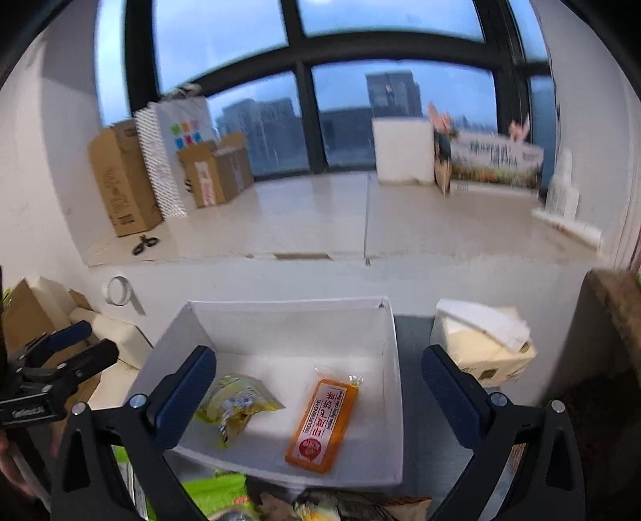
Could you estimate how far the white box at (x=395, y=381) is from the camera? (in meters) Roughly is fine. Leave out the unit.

0.19

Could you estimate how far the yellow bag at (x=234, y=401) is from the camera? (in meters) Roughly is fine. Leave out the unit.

0.26

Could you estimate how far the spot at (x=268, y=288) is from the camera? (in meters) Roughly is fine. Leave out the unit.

0.42

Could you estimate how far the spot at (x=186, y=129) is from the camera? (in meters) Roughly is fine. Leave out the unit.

0.63

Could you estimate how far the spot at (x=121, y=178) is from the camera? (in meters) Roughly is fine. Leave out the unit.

0.54

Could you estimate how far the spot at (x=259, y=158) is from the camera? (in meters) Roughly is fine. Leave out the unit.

0.85

